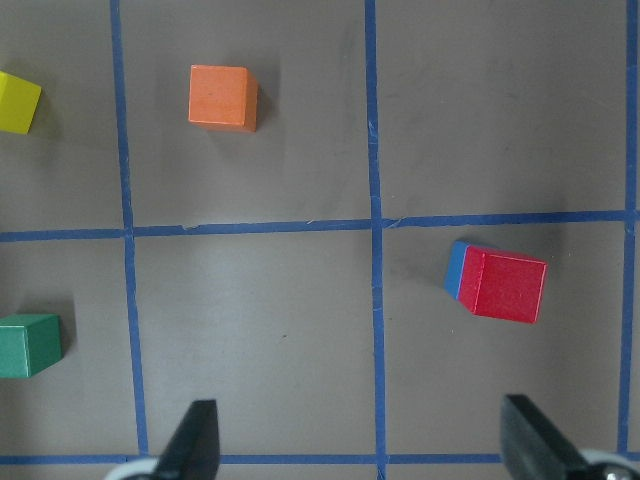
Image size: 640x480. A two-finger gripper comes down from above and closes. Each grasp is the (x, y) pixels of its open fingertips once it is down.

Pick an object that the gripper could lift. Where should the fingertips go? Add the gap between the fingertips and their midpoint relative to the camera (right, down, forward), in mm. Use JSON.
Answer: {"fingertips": [[492, 328], [519, 237]], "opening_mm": 78, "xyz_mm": [151, 36, 381]}

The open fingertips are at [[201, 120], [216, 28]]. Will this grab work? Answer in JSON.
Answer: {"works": false, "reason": "finger_hits_object"}

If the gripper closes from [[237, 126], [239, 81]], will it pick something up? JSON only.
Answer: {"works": false, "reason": "too_narrow"}

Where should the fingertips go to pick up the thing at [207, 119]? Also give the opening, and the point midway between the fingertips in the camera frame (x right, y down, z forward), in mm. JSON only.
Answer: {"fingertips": [[231, 142], [239, 62]], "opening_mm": 72, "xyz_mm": [-79, -125, 426]}

